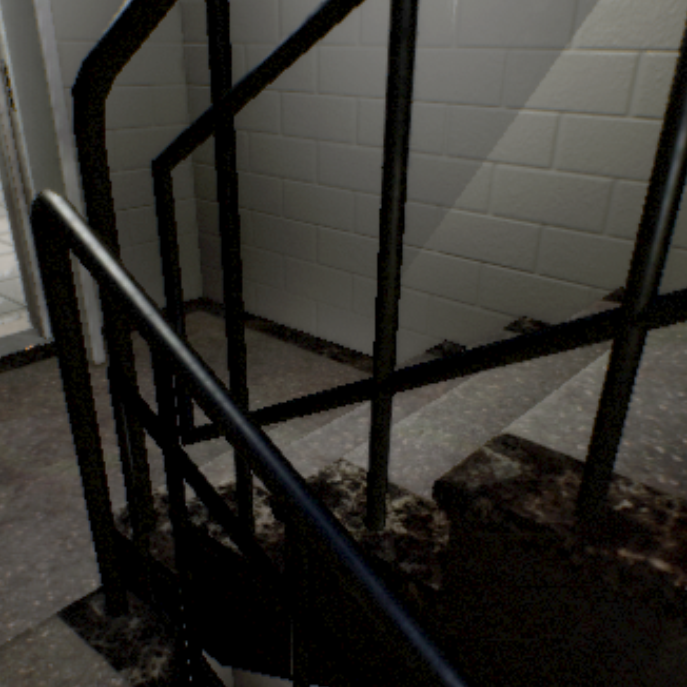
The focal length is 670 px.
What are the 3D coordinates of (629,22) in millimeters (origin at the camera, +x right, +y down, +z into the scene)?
(774, -860, 1942)

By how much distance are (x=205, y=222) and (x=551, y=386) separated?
2.32 metres

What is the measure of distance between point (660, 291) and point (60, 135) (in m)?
2.05

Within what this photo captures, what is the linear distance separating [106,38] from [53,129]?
1519 millimetres

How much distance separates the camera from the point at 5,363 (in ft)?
9.03

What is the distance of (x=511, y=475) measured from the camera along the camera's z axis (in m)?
0.84

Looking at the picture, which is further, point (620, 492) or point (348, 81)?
point (348, 81)

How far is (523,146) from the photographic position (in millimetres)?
2225

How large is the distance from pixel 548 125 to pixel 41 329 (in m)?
2.24

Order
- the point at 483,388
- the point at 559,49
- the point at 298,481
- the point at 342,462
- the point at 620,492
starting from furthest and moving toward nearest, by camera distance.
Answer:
1. the point at 559,49
2. the point at 483,388
3. the point at 342,462
4. the point at 298,481
5. the point at 620,492

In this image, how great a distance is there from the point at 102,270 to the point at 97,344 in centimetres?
177

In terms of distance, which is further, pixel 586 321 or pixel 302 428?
pixel 302 428

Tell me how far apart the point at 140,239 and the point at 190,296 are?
43cm

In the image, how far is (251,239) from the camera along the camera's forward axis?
3192 millimetres

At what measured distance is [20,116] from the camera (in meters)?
2.65

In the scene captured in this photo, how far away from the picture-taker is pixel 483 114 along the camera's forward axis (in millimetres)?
2286

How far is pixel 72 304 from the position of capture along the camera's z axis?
47.8 inches

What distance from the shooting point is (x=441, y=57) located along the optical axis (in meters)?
2.33

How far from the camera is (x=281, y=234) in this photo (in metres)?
3.05

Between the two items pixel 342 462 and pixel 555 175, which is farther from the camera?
pixel 555 175

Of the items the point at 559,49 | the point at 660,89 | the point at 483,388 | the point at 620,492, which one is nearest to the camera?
the point at 620,492

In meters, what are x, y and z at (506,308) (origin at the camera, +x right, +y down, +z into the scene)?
(0.58, -0.11, 2.42)

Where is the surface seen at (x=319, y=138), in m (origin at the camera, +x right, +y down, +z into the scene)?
(-0.10, -0.80, 2.76)
